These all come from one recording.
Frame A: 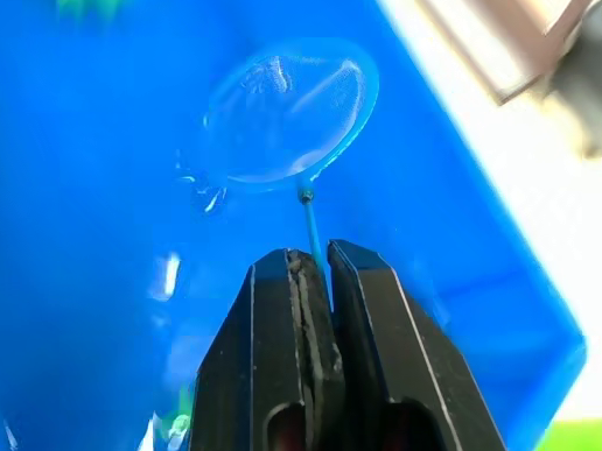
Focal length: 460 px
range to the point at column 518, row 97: 382 mm
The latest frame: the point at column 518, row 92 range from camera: 376 mm
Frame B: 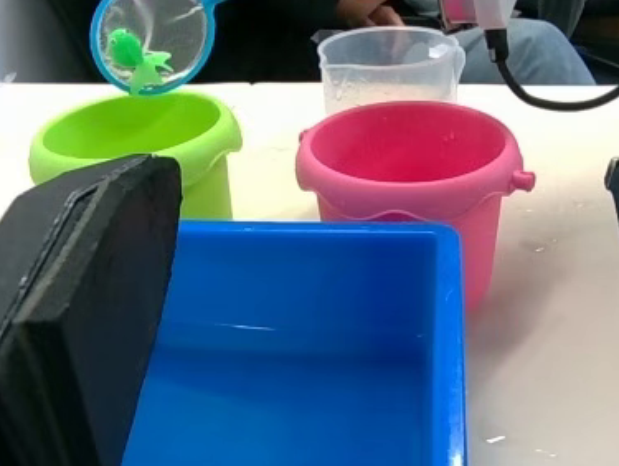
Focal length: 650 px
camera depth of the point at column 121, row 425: 77 mm
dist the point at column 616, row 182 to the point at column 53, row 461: 83 mm
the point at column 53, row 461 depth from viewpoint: 67 mm
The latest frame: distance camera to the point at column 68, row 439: 67 mm
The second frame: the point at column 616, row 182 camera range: 95 mm
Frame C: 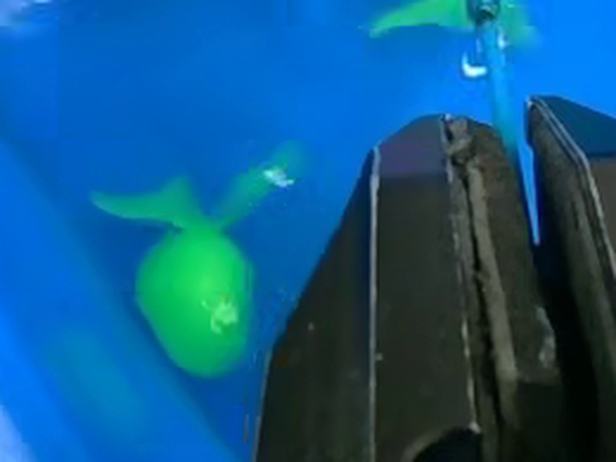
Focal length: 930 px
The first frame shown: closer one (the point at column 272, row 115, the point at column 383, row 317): the point at column 383, row 317
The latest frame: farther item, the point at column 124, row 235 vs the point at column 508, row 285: the point at column 124, row 235
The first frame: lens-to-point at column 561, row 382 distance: 171 mm
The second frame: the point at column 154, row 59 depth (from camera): 381 mm
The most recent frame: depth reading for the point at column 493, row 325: 64 mm
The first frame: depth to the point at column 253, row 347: 62 mm
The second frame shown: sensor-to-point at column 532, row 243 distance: 392 mm
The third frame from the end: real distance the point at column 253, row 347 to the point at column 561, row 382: 156 mm
